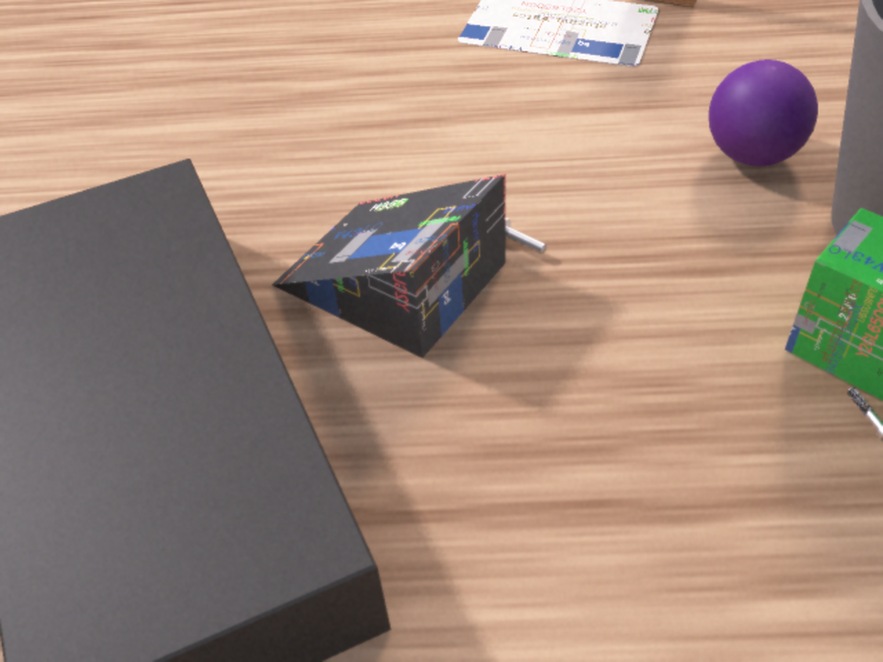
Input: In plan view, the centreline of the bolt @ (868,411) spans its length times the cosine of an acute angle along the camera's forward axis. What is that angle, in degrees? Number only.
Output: 15
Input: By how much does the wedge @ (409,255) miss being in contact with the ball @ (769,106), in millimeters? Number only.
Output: 96
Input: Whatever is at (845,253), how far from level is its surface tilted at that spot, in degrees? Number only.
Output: 0
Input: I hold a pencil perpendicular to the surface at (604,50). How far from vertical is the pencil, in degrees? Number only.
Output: 0
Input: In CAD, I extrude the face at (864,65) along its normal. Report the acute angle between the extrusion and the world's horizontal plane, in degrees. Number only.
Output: 8
